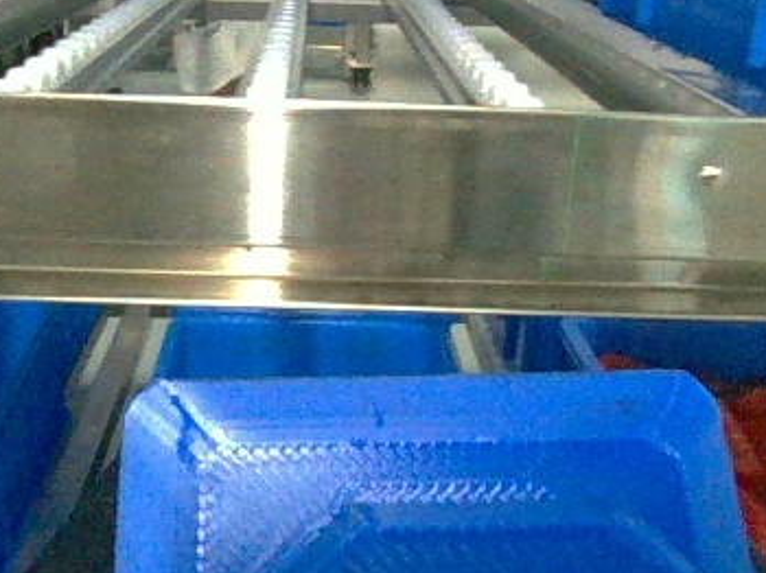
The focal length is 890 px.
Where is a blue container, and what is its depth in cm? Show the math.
Position in the image: (340, 545)
Edges: (117, 563), (747, 563)
Span in the image = 747 - 117 = 630 px
Actual span ≈ 4.5 cm
Depth = focal length * actual span / span in the image = 890 * 4.5 / 630 = 6.4 cm
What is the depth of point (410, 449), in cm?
6.3
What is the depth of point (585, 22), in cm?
69.0
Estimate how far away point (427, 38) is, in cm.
80.7
